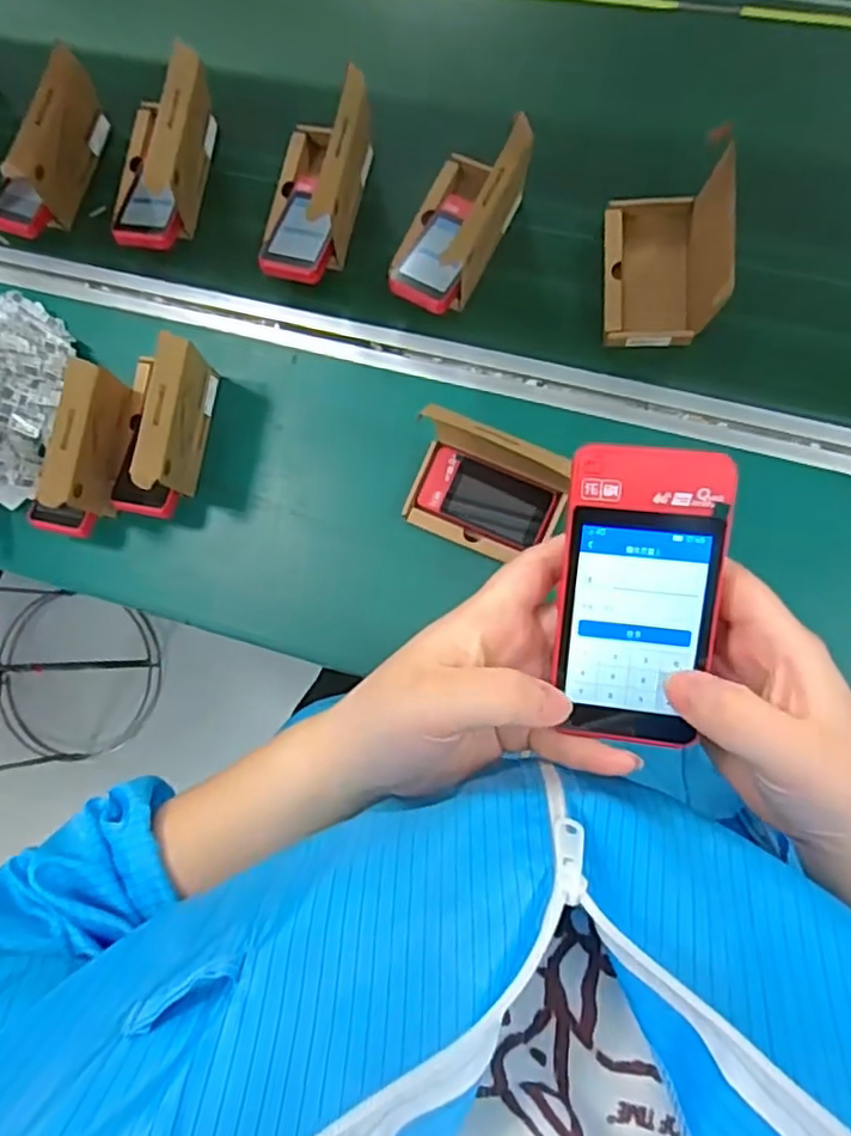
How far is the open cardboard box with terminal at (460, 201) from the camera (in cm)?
68.3
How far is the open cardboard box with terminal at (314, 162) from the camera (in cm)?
70.9
